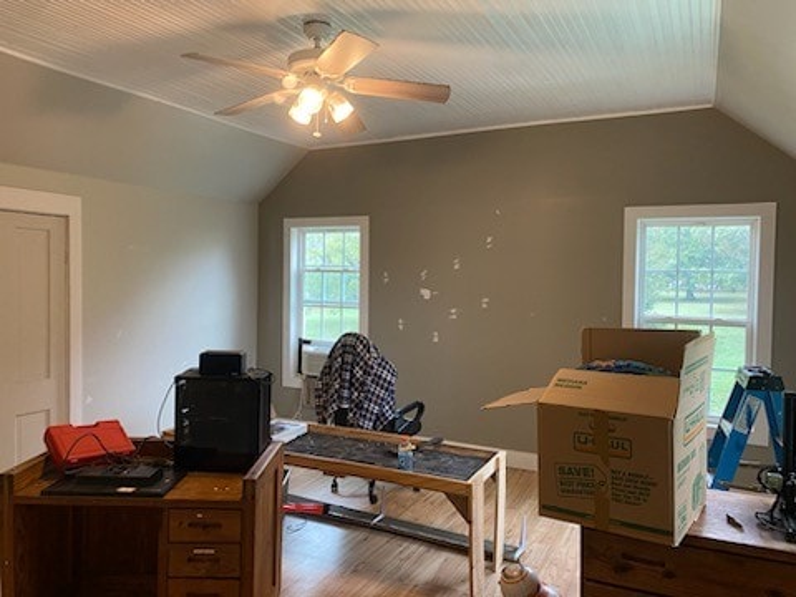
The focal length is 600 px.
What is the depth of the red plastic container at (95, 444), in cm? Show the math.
Edges: (46, 450), (127, 433)
Real span ≈ 29.8 cm
Span in the image = √((127 - 46)² + (450 - 433)²) = 83 px
Distance = focal length · real span / span in the image = 600 · 29.8 / 83 = 215.4 cm
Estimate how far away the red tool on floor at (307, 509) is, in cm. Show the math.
Edges: (283, 506), (326, 510)
Real span ≈ 26.4 cm
Span in the image = √((326 - 283)² + (510 - 506)²) = 43 px
Distance = focal length · real span / span in the image = 600 · 26.4 / 43 = 368.4 cm
